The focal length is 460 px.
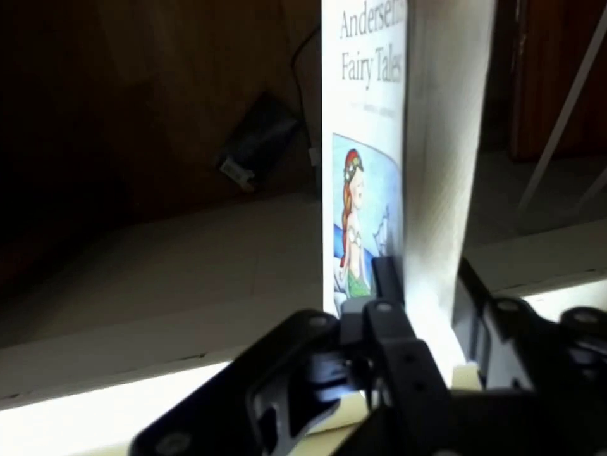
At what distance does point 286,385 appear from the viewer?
0.331ft

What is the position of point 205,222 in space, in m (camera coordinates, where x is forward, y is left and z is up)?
(0.868, 0.178, 0.010)

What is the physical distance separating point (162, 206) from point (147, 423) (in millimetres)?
725

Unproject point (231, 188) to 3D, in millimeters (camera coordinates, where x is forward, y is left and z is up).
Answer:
(1032, 155, 86)

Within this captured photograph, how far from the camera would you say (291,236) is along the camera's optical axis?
0.655 metres

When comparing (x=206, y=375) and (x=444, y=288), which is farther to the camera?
(x=206, y=375)

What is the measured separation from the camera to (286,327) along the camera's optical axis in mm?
119

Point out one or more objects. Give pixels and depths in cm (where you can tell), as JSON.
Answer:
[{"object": "book", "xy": [367, 88]}, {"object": "reddish table", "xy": [563, 120], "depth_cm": 48.7}, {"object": "floor", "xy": [159, 110], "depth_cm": 98.2}]

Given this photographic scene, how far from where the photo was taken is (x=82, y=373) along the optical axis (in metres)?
0.374

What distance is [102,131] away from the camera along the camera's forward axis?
3.254 ft

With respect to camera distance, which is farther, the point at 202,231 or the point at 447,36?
the point at 202,231

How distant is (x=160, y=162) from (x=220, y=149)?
13.1 centimetres

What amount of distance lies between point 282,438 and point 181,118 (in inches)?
37.70

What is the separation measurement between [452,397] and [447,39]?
90 mm

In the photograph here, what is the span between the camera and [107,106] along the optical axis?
97.6cm

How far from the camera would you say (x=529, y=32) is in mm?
467

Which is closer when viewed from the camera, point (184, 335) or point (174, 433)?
point (174, 433)

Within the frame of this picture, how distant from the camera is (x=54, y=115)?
98.0cm
